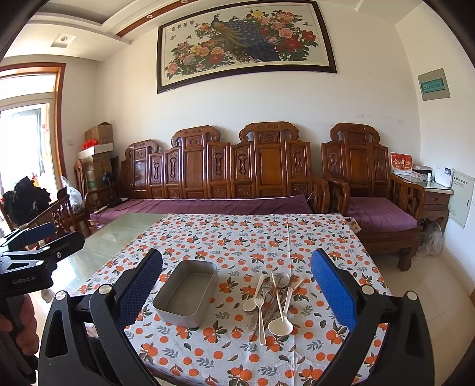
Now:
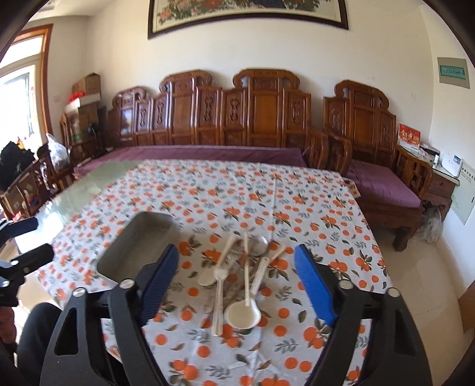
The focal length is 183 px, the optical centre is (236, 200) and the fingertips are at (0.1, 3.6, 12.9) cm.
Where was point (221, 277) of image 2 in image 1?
[260, 304]
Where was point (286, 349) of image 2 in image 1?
[315, 347]
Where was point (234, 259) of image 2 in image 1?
[266, 291]
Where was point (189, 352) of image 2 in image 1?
[242, 360]
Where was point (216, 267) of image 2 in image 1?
[254, 298]
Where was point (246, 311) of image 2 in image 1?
[283, 324]
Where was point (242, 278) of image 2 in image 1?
[275, 303]
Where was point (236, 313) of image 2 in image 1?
[276, 326]
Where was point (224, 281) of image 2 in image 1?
[262, 307]
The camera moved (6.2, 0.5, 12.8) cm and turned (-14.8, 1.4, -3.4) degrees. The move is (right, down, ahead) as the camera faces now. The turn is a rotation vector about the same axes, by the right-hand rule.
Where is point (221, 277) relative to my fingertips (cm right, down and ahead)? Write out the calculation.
Same point in image 1: (260, 304)
Lens distortion: too large to triangulate
Depth by eye ≈ 32.7 cm
Right of the camera ≈ -2.8 cm
Down from the camera ≈ 14.7 cm
From the fingertips = (right, down, depth) - fingertips = (-2.8, 14.7, 32.7) - (0.1, 3.6, 12.9) = (-2.9, 11.1, 19.8) cm
Is that point where the fingertips would close? no
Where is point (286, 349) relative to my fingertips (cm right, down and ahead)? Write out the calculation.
Same point in image 1: (315, 347)
Lens distortion: too large to triangulate
Depth by eye ≈ 20.6 cm
Right of the camera ≈ 7.8 cm
Down from the camera ≈ 23.3 cm
From the fingertips = (right, down, depth) - fingertips = (7.8, 23.3, 20.6) - (0.1, 3.6, 12.9) = (7.7, 19.7, 7.7) cm
Is that point where the fingertips would close? no
